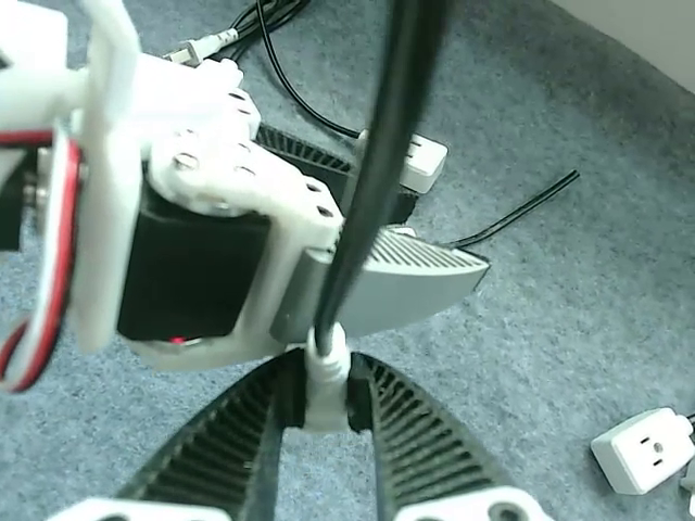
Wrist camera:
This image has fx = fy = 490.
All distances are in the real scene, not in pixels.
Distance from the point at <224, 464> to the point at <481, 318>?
21cm.
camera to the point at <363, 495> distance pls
24cm.
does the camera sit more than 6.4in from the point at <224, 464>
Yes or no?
No.
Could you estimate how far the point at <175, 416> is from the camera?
23cm.
